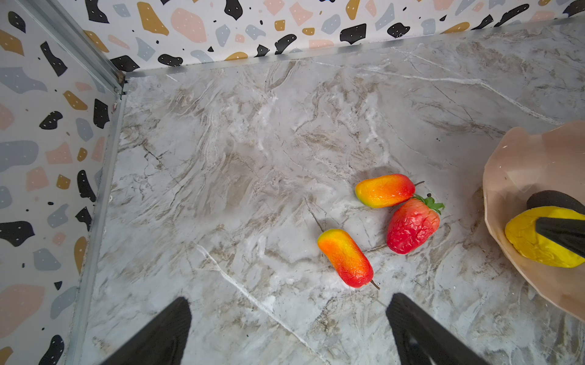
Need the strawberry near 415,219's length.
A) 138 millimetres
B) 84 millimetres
B) 84 millimetres

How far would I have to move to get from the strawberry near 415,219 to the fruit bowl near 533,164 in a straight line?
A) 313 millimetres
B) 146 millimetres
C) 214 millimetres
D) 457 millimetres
C) 214 millimetres

